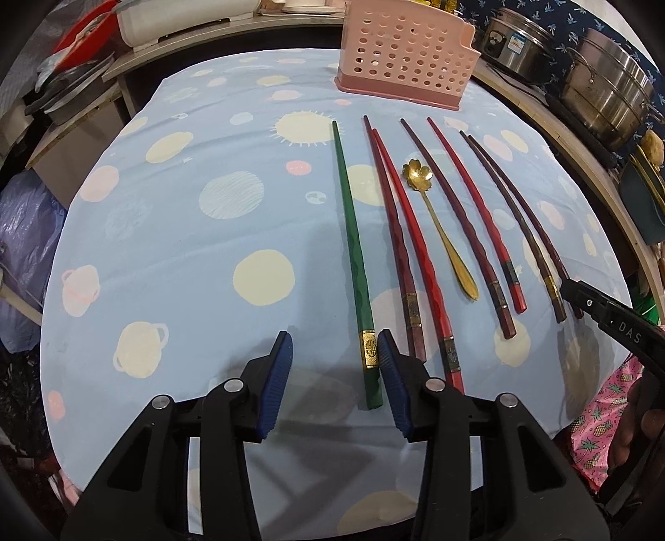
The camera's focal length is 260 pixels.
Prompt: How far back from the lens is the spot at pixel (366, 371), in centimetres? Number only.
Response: 12.2

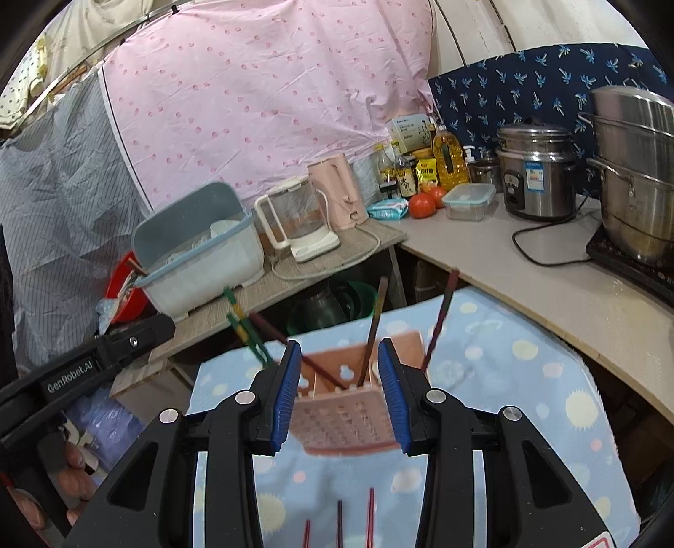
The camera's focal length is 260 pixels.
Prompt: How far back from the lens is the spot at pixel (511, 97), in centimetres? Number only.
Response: 59.7

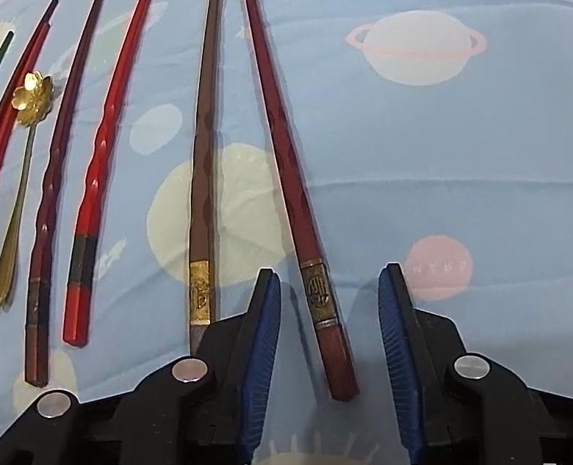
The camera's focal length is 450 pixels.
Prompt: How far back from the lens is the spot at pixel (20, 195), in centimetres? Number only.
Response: 18.5

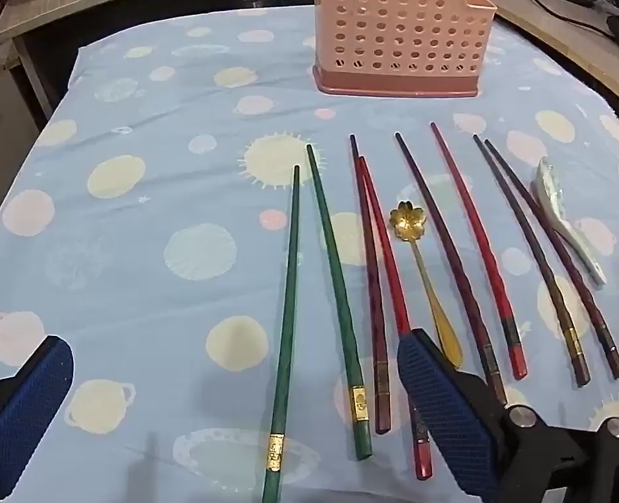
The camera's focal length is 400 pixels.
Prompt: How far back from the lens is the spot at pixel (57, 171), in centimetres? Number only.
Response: 30.3

